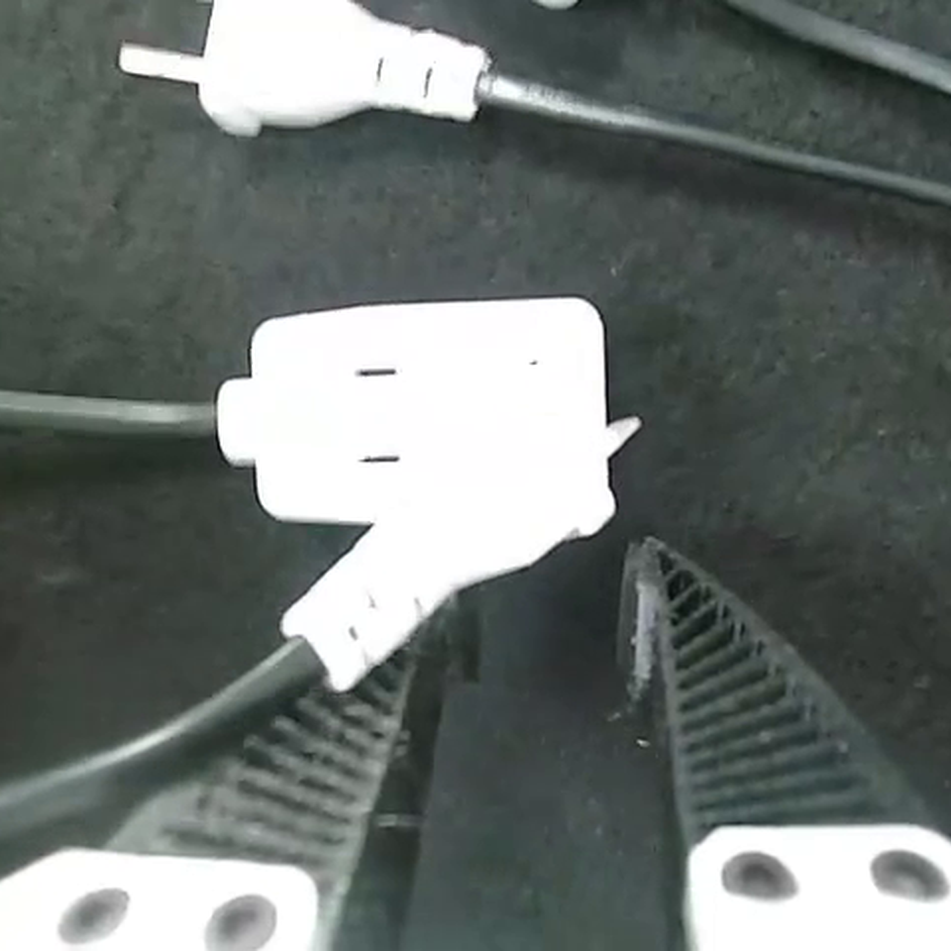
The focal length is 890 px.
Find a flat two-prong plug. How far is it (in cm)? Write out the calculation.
Location: (323, 70)
Edges: (121, 68), (488, 68)
Apparent size = 488 - 121 = 367 px
True size ≈ 5.7 cm
Distance from the camera = focal length · true size / apparent size = 890 · 5.7 / 367 = 13.8 cm
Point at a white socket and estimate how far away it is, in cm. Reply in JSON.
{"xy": [422, 407], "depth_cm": 11.7}
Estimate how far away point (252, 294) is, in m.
0.136
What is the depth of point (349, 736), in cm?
9.3
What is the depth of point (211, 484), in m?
0.138
